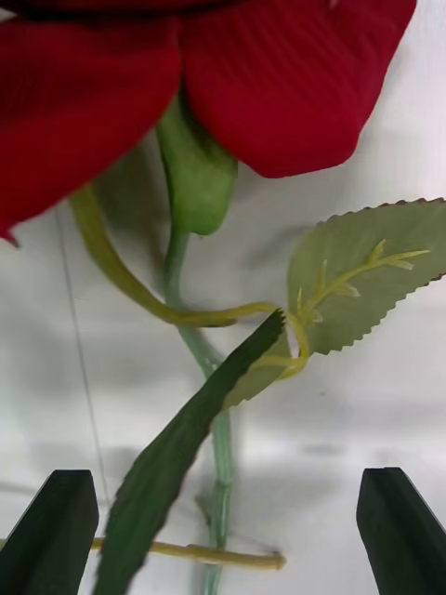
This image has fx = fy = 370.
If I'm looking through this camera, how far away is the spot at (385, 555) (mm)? 90 mm
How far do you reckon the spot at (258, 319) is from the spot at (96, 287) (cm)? 4.6 cm
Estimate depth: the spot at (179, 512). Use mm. 126 mm
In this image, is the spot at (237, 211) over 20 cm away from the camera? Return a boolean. False
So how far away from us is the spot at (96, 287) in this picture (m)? 0.101 m
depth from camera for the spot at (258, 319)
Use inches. 3.9 in
